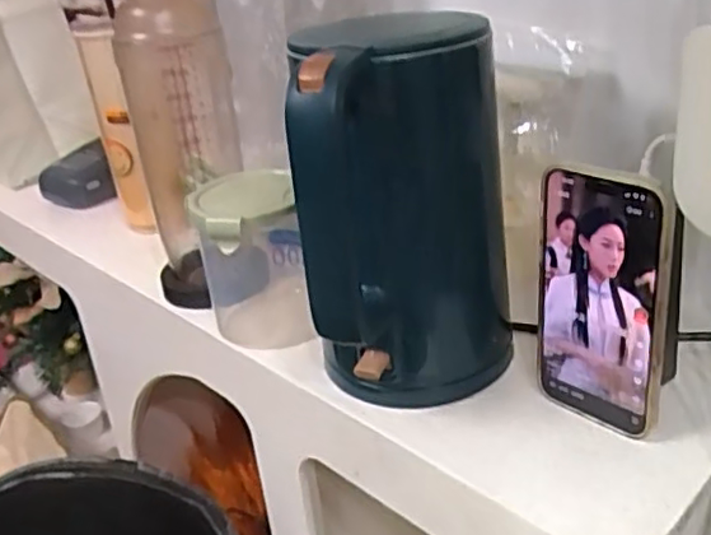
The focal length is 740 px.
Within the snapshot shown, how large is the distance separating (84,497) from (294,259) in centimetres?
41.3

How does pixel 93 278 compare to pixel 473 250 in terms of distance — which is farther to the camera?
pixel 93 278

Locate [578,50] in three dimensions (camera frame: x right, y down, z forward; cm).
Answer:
(16.7, -16.3, 53.6)

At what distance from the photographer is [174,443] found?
1017 mm

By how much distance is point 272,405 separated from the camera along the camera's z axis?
1.959 feet

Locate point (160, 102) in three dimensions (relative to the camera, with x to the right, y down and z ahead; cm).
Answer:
(-16.0, -13.7, 61.4)

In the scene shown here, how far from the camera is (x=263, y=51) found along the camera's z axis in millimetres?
650

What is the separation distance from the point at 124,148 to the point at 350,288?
444 millimetres

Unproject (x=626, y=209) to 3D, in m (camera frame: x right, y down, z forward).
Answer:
(0.150, -0.032, 0.402)

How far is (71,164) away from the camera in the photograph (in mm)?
958

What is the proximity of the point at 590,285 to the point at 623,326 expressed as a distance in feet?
0.098

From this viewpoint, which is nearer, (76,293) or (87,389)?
(76,293)

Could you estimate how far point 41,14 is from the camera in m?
1.033

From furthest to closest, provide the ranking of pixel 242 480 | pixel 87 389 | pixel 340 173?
pixel 87 389, pixel 242 480, pixel 340 173

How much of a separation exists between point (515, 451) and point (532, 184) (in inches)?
9.51

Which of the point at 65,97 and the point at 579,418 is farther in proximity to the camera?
the point at 65,97

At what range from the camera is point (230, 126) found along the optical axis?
2.329ft

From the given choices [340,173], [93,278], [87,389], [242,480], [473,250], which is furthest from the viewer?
[87,389]

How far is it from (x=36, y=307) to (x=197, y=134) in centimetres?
81.7

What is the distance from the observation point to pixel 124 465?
795 mm

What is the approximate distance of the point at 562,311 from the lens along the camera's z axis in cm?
46.1

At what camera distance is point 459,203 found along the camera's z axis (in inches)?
19.13

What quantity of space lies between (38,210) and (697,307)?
80.4cm
